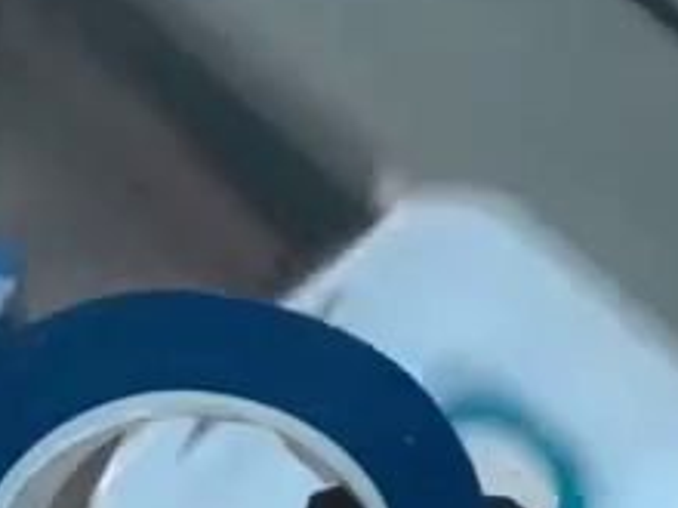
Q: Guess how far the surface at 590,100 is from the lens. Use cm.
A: About 165.4 cm from the camera.
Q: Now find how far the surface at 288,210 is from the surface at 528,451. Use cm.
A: ~11.0 cm
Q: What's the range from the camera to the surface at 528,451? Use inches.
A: Approximately 11.2 in.
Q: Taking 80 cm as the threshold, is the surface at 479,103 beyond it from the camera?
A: Yes
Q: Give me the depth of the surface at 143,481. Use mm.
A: Looks like 234 mm.
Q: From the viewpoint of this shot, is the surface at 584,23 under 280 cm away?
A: Yes
